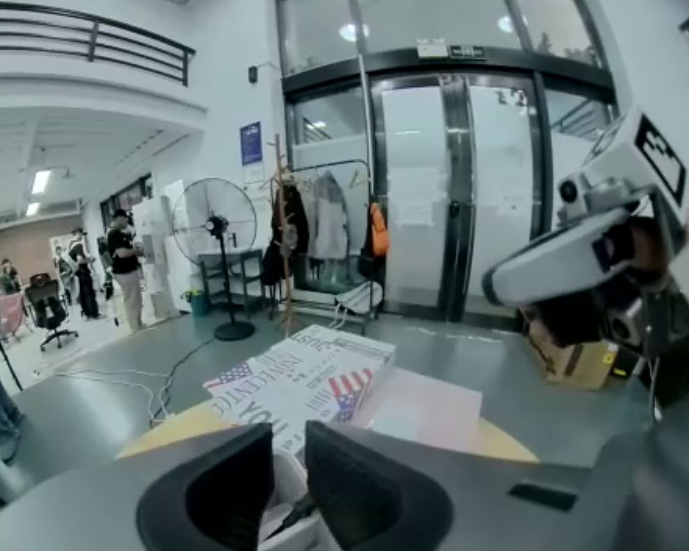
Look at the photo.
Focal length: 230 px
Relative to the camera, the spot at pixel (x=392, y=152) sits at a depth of 2314 mm.
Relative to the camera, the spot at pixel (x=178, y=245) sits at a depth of 2323 mm.
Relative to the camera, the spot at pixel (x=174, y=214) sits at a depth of 2378 mm.
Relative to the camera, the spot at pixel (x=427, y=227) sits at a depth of 2350 mm.
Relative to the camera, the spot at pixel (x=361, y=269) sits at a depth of 2170 mm.
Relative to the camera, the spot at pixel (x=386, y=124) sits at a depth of 2275 mm.
